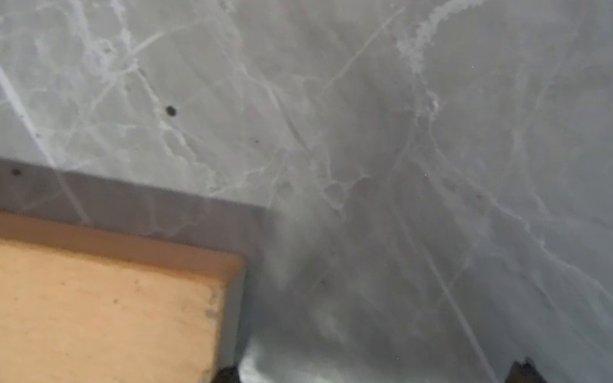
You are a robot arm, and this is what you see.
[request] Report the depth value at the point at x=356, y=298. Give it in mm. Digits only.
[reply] 107
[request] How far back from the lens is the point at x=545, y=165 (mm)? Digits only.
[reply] 94
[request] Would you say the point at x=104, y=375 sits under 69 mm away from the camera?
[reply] No
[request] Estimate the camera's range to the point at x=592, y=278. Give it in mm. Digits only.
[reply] 97
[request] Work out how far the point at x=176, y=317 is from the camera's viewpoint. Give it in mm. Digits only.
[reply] 99
